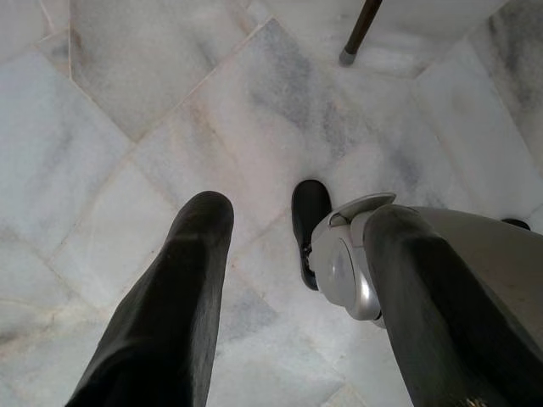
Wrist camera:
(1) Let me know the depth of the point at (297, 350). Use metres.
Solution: 0.649 metres.
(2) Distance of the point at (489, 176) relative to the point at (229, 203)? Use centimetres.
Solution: roughly 64.8 centimetres
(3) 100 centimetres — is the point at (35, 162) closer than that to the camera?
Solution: Yes
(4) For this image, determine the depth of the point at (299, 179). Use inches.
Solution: Roughly 24.7 inches from the viewpoint.
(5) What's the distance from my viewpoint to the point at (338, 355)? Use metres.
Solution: I'd estimate 0.645 metres.
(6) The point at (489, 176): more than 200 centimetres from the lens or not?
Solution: No
